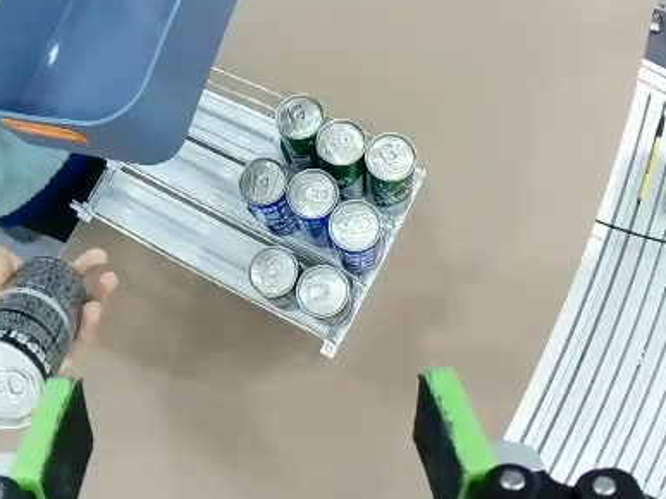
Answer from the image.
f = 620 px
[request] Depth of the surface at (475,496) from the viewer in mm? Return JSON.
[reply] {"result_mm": 103}
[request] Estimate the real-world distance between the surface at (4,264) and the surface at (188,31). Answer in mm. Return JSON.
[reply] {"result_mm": 232}
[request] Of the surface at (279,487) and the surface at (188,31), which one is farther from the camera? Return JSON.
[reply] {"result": "surface at (279,487)"}
